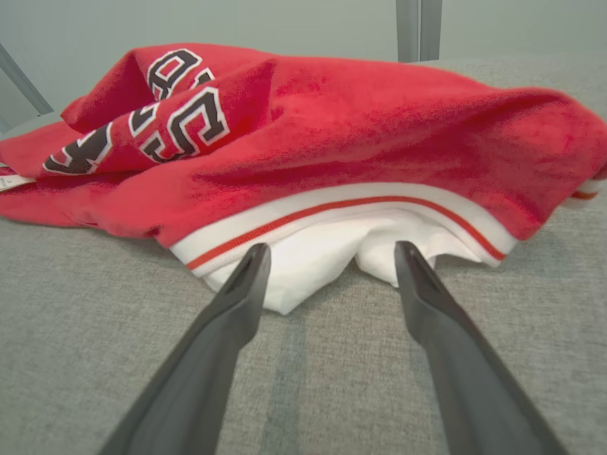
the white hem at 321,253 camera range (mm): 124
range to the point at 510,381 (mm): 59
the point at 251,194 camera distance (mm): 128
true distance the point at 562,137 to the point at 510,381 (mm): 72
